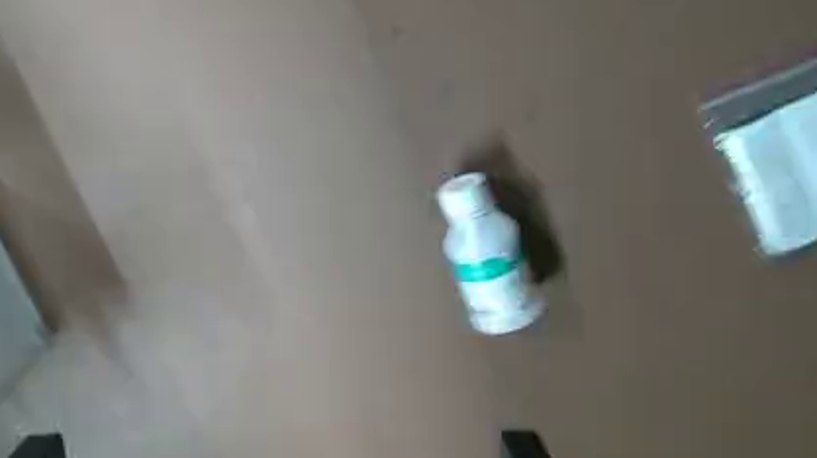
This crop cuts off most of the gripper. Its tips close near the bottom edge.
The separation between the fingertips and the small bottle measures 341 millimetres.
